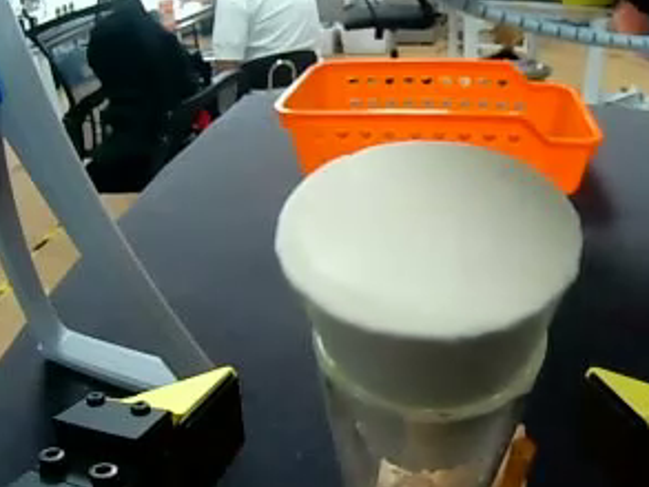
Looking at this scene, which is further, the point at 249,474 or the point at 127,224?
the point at 127,224

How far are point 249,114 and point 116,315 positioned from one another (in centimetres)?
38.1

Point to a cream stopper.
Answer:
[430, 273]

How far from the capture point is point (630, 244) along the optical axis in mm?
332

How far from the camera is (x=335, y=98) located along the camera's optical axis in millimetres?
518

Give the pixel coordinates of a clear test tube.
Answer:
(426, 474)

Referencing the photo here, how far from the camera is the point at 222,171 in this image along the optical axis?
1.710ft

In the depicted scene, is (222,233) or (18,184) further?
(18,184)

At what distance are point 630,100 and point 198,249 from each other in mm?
2384

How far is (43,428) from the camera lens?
0.900 ft

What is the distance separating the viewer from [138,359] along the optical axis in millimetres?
291

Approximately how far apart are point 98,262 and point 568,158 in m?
0.361

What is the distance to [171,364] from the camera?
0.817 ft

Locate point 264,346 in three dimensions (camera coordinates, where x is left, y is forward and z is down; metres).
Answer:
(0.042, 0.319, 0.071)

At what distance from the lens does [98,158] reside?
1.191 meters

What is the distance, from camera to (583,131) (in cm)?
39.1

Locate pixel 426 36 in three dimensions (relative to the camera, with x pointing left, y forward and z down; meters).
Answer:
(-0.766, 3.388, -1.630)

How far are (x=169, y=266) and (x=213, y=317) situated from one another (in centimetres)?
8.3
